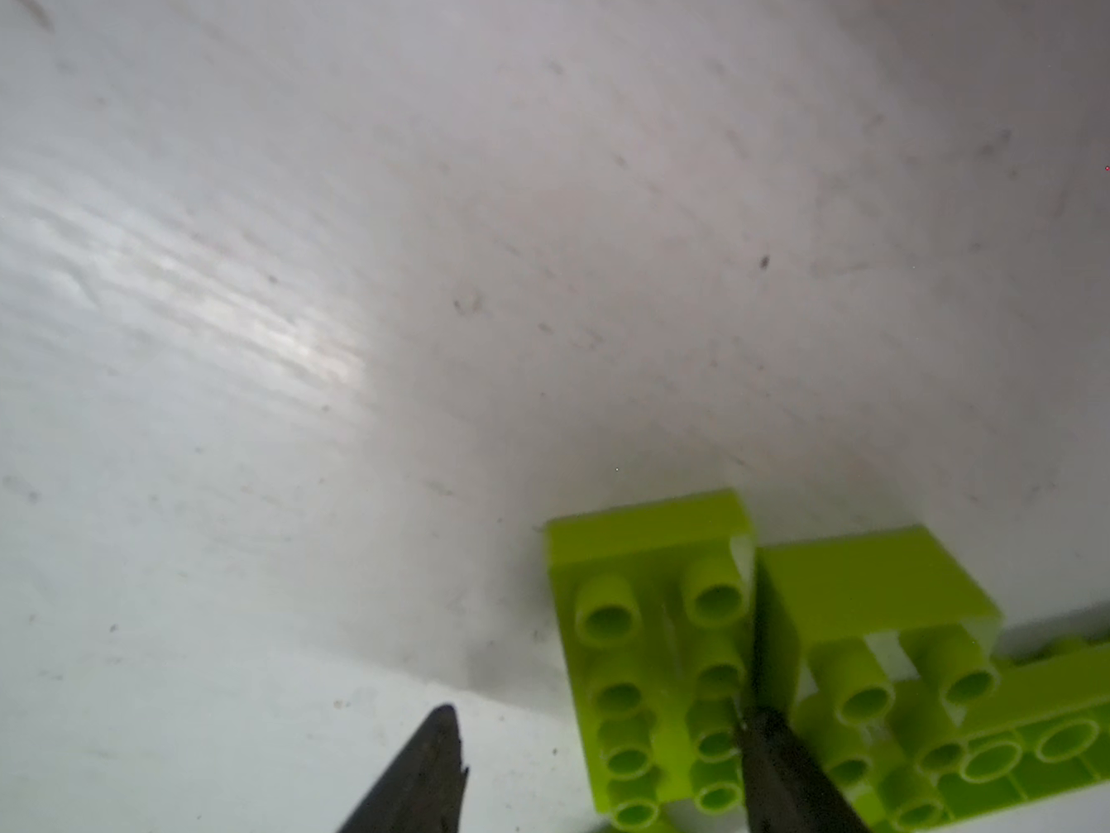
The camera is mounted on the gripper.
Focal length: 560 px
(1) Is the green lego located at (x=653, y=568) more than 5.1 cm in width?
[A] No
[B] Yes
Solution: A
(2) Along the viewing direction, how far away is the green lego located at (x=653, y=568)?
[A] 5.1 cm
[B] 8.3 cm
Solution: B
